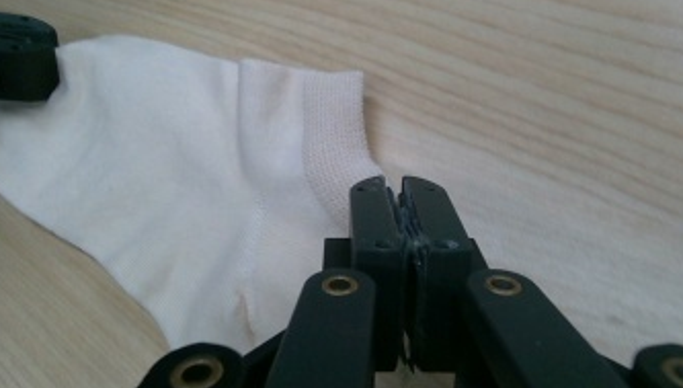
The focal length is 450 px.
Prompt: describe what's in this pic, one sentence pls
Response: A white sock lies on a light wood-grain surface, with black gripper jaws in front of it and another black part at the left edge.

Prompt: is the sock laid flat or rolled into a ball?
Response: It's laid flat.

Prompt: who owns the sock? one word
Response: Unknown

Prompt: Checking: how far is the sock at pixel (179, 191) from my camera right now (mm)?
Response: roughly 132 mm

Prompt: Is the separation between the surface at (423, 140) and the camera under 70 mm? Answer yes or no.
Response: no

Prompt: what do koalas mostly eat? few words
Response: Eucalyptus leaves

